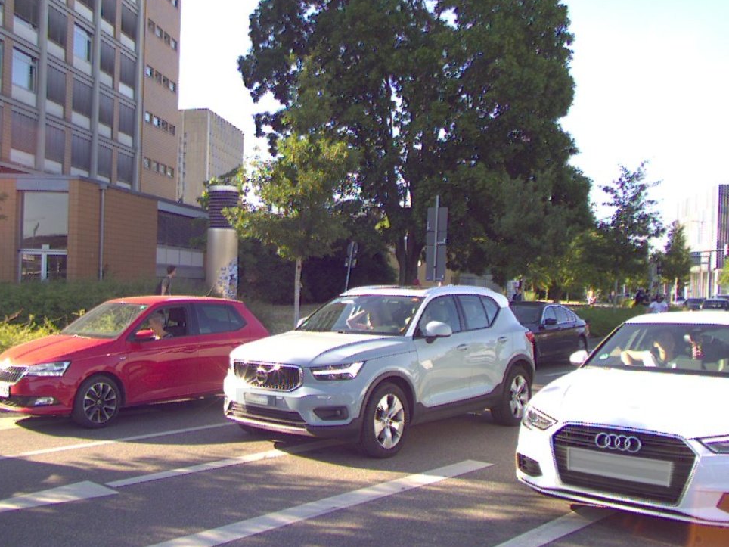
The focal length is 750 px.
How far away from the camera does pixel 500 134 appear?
34609 millimetres

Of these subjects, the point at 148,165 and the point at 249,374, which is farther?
the point at 148,165

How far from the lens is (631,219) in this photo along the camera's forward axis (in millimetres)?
35131

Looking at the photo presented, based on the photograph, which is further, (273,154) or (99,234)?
(99,234)

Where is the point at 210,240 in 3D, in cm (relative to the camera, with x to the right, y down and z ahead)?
(-459, -94, 2213)

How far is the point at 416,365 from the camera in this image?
761 cm

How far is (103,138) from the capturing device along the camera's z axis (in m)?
51.8

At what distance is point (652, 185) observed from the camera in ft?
114

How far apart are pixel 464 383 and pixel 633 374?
2740mm

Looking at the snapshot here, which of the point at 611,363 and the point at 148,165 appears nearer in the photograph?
the point at 611,363

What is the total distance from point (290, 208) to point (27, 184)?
589 inches

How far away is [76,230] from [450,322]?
2119cm

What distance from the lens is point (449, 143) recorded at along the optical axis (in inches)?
1398

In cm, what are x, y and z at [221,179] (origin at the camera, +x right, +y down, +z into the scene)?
(-514, -325, 2662)

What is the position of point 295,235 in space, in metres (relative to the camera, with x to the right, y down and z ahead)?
(-1.42, -0.74, 15.27)

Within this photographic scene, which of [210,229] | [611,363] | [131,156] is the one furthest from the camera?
[131,156]

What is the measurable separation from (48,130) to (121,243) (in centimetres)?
1997

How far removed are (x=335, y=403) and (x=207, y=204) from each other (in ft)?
66.2

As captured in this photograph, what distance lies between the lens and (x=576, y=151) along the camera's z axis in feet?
122

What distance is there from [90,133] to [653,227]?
3510cm

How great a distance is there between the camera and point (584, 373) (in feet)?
19.8

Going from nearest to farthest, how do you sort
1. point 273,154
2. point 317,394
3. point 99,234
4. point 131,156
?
1. point 317,394
2. point 273,154
3. point 99,234
4. point 131,156

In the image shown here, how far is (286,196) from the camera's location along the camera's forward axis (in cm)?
1493
